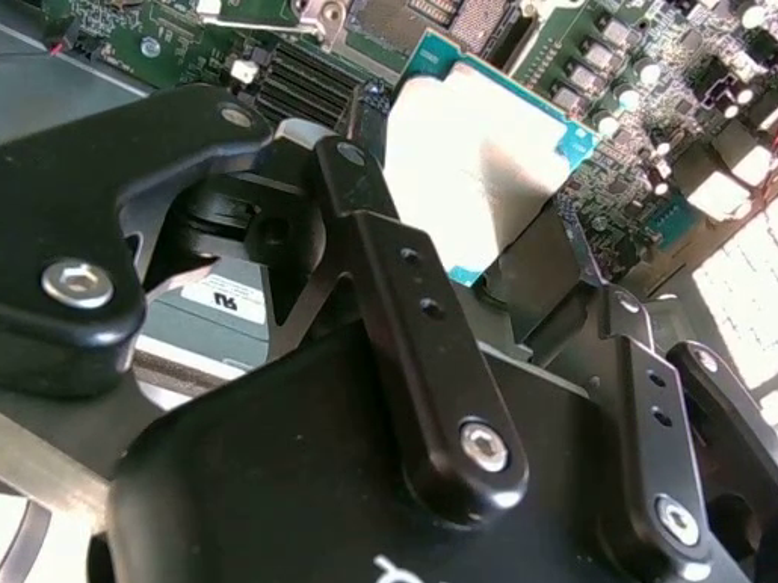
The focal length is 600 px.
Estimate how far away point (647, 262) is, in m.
0.309
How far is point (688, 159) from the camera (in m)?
0.278
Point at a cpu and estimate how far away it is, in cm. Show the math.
Pixel: (484, 151)
Edge pixels: (396, 91), (535, 215)
Size in the image = √((535 - 396)² + (215 - 91)²) = 186 px
Real size ≈ 4.2 cm
Depth = focal length × real size / size in the image = 600 × 4.2 / 186 = 13.5 cm
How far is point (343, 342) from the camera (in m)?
0.073
